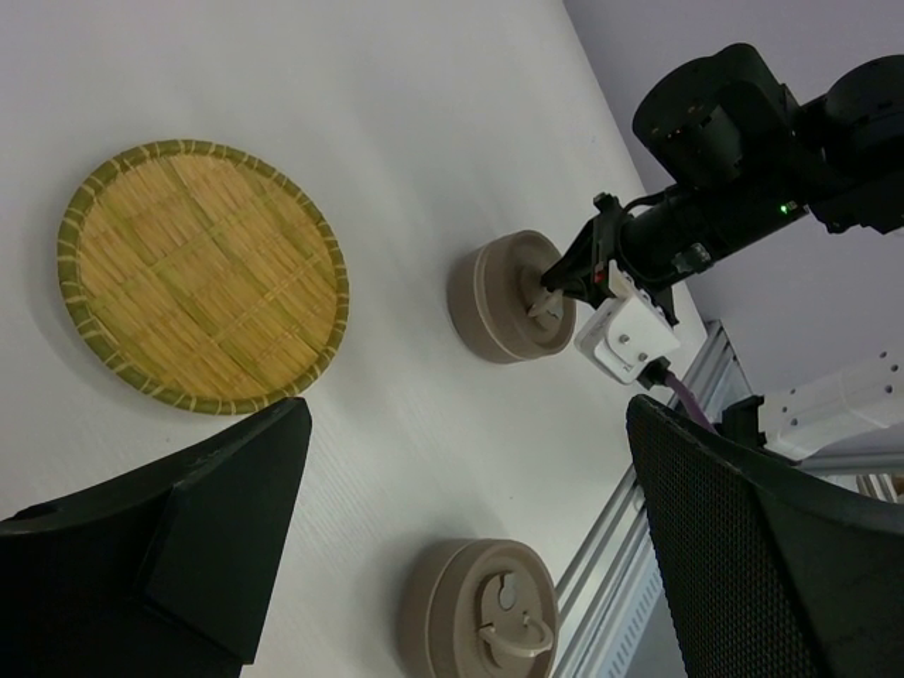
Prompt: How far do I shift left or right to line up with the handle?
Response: Right: 3.8 centimeters

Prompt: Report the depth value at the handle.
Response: Roughly 37.4 centimeters

